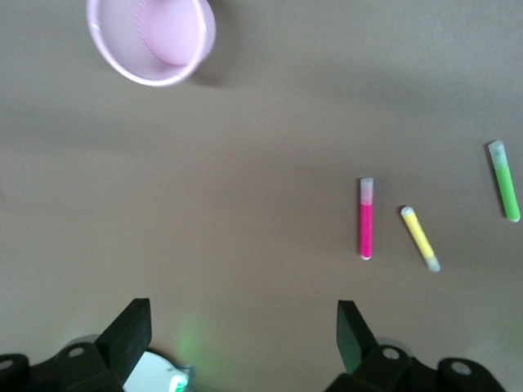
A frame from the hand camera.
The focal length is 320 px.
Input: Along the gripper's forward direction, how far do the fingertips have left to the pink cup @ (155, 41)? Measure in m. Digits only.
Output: 0.188
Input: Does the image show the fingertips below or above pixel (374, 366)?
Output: above
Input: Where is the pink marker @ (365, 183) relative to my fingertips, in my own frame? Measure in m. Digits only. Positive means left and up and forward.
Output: (-0.145, 0.061, 0.261)
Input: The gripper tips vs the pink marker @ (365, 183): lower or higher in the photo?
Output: lower
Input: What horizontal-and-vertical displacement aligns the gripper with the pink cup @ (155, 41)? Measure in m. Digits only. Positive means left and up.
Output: (0.104, 0.214)
